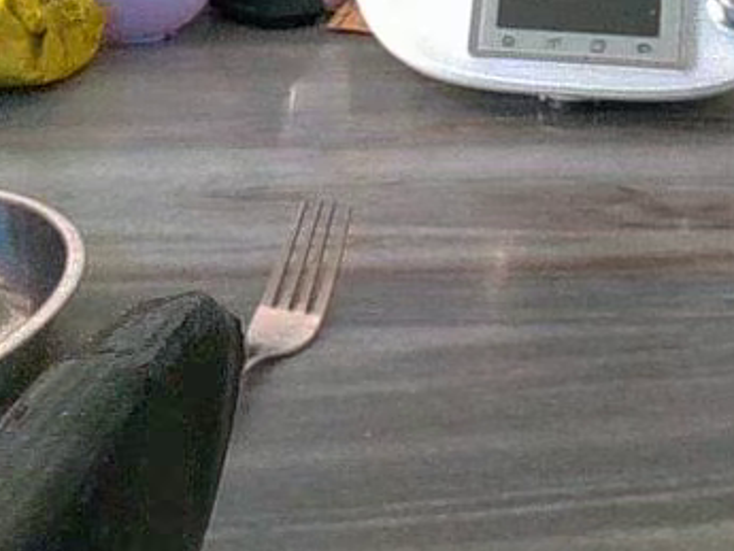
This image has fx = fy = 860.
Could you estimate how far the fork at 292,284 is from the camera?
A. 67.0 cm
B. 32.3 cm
B

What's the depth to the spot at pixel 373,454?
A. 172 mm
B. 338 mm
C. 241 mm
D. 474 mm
C

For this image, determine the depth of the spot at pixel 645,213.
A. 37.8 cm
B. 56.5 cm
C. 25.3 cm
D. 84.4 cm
A

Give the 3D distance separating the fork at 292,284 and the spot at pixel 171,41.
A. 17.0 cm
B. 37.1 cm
B

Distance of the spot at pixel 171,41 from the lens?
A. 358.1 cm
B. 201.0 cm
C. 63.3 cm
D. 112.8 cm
C

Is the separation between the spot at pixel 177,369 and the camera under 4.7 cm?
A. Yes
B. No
B

